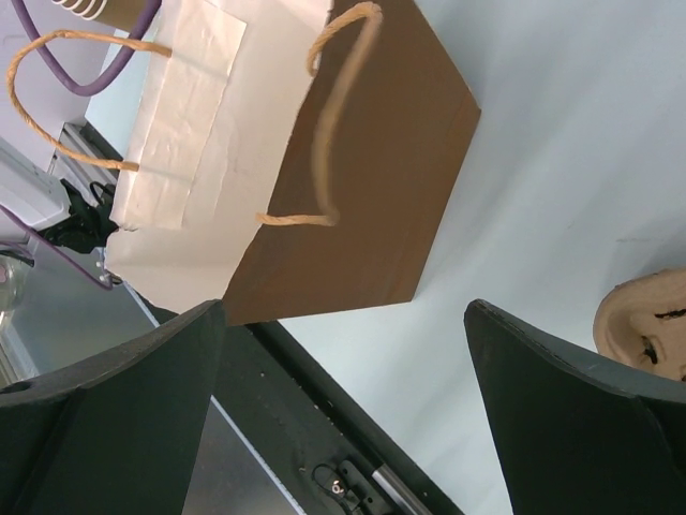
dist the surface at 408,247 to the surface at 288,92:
16.7 centimetres.
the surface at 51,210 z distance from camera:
54.4 centimetres.
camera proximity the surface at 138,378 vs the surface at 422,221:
The surface at 138,378.
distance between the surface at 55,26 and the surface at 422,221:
73.7 centimetres.
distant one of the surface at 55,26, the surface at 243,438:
The surface at 55,26.
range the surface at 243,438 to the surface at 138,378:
53.2 centimetres.
